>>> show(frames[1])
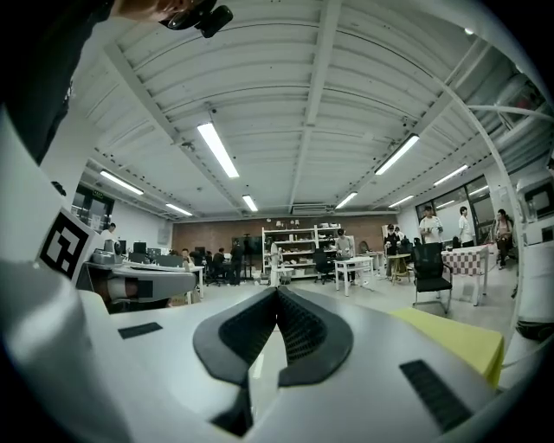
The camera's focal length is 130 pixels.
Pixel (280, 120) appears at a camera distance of 1.56 m.
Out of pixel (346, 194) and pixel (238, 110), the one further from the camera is pixel (346, 194).
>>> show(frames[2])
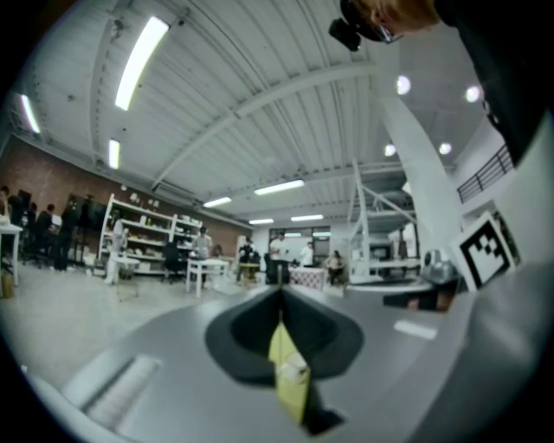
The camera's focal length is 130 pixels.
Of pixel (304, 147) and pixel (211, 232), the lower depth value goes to pixel (304, 147).
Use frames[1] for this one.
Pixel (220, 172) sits 2.67 m from the camera.
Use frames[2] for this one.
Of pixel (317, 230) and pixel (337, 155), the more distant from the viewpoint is pixel (317, 230).
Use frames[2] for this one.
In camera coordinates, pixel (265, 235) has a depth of 5.71 m.
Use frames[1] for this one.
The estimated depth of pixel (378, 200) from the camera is 4.32 m.
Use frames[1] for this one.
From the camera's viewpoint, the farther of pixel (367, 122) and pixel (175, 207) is pixel (175, 207).
